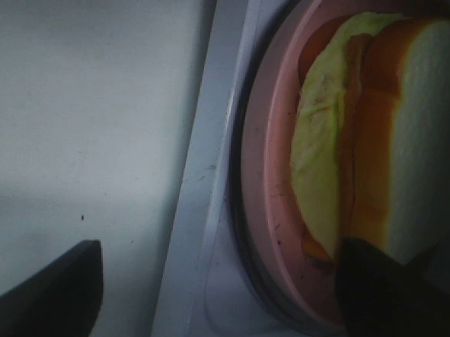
### Q: in the end effector's frame, how should the end effector translate to align with the sandwich at (373,129)?
7.7 centimeters to the right / 2.2 centimeters up

### Report the depth value at the sandwich at (373,129).
18.9 centimeters

